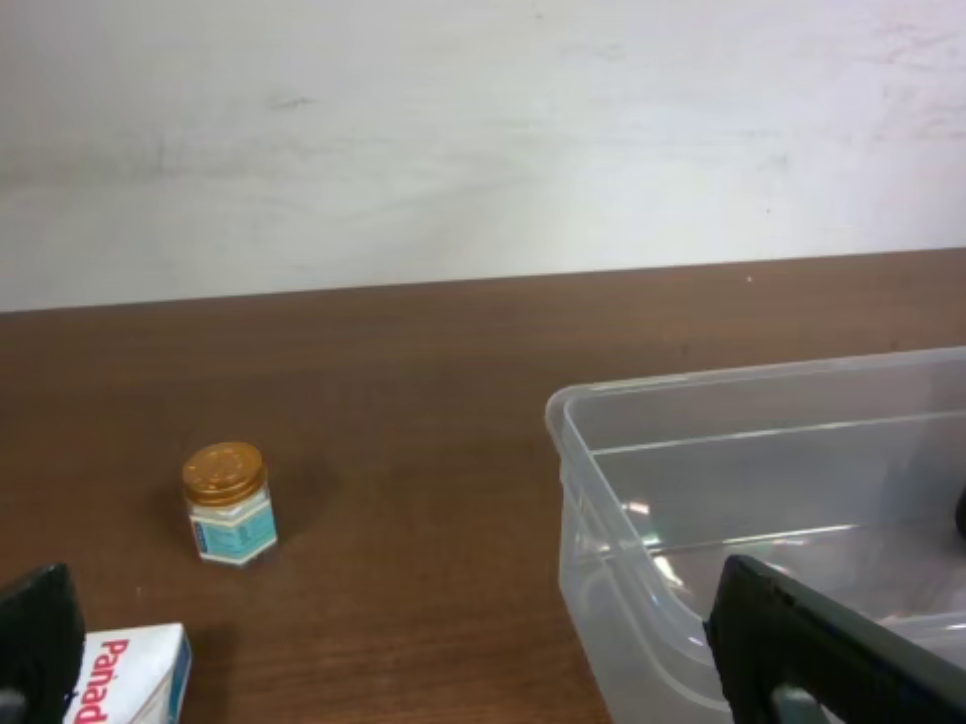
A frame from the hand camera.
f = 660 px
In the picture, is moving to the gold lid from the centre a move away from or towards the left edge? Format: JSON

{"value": "towards"}

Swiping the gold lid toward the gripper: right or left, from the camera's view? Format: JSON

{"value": "right"}

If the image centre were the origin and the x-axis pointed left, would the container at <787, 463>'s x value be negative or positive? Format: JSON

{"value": "negative"}

